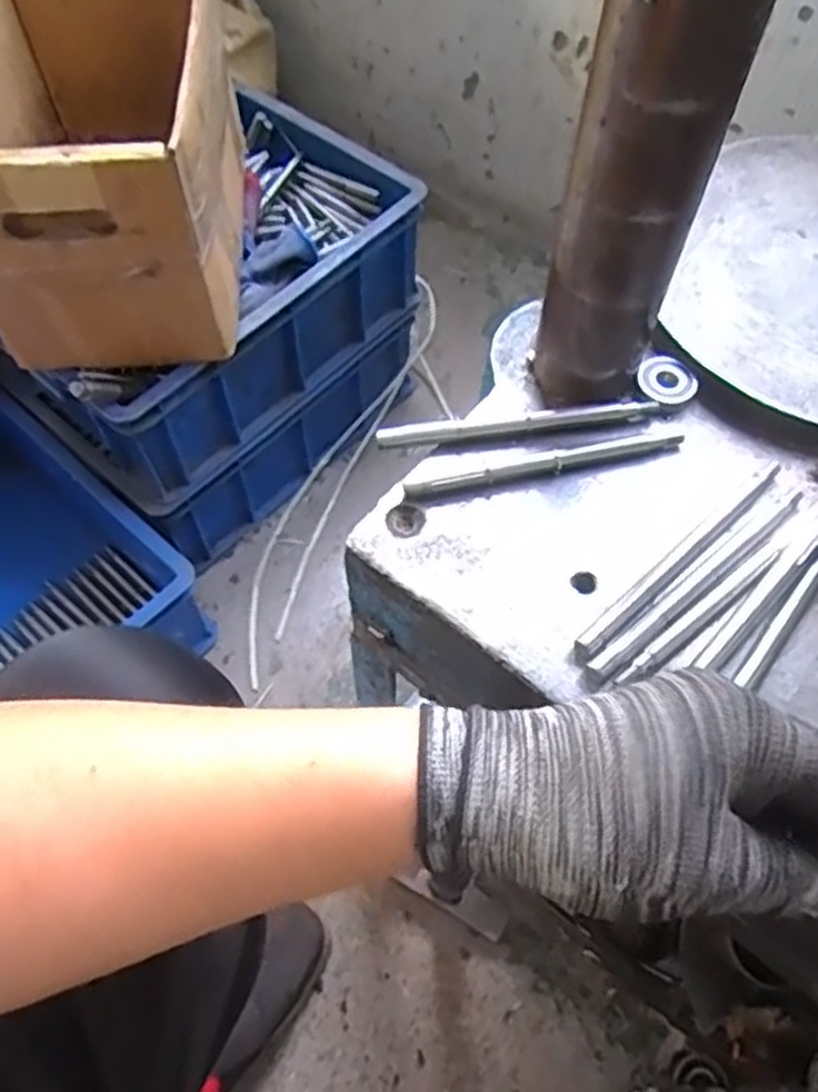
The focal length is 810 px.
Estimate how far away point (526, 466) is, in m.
0.460
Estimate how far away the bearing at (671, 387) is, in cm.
48.3
